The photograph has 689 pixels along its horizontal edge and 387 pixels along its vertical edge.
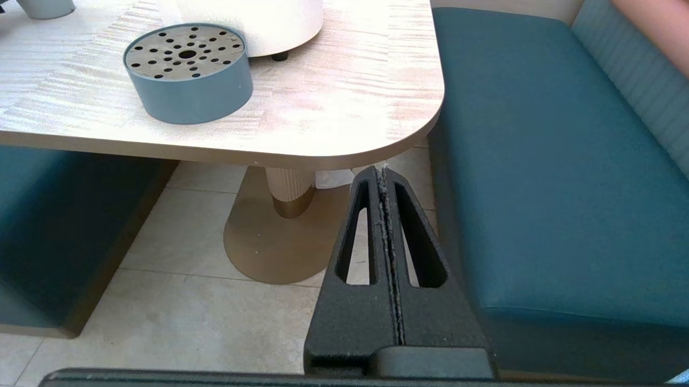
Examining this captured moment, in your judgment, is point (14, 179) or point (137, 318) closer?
point (14, 179)

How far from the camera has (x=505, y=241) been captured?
2.106 feet

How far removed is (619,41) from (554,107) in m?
0.38

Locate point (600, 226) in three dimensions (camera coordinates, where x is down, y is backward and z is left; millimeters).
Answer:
(64, -664, -491)

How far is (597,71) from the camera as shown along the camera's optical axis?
1057mm

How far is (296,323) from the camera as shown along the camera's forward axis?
3.181ft

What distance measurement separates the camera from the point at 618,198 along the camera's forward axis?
2.342ft

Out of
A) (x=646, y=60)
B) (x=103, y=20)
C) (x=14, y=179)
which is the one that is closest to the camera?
(x=103, y=20)

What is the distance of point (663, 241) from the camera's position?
2.134 ft

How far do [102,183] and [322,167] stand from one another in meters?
0.84

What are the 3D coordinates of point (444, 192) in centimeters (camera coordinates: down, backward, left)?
(-0.3, -87.0, -24.9)

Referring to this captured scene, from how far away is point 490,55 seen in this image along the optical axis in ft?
3.58

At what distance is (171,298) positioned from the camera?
3.284 ft

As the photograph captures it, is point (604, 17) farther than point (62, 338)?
Yes

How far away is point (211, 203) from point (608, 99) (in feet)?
4.14

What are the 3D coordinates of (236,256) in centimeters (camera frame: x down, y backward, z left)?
(19.7, -109.1, 33.7)

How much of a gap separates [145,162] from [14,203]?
1.443 feet

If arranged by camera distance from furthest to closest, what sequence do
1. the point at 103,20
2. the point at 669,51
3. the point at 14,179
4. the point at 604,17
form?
the point at 604,17 > the point at 669,51 > the point at 14,179 > the point at 103,20

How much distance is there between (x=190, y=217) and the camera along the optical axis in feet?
3.88

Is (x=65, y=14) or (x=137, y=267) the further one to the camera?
(x=137, y=267)

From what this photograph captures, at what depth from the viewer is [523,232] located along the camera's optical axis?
65.4cm

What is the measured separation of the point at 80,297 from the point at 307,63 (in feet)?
2.92

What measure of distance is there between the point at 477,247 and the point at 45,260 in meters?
0.91
